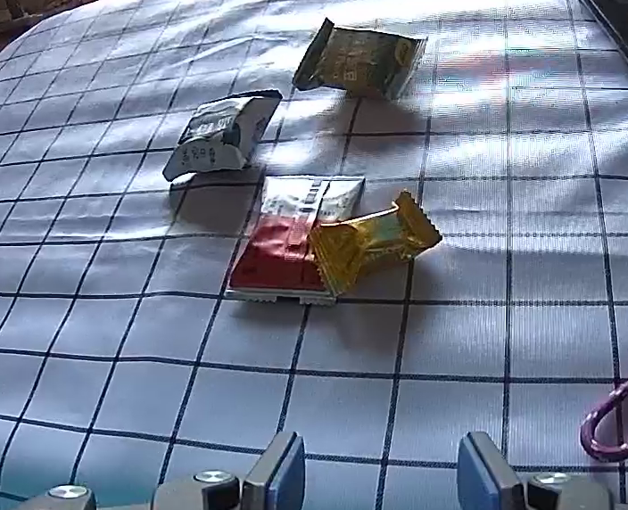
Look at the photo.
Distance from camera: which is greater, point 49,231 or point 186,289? point 49,231
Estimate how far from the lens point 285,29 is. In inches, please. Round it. approx. 17 in
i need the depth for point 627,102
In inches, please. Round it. approx. 12 in
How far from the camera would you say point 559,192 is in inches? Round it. approx. 11 in
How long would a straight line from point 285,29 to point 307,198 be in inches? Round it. approx. 7 in
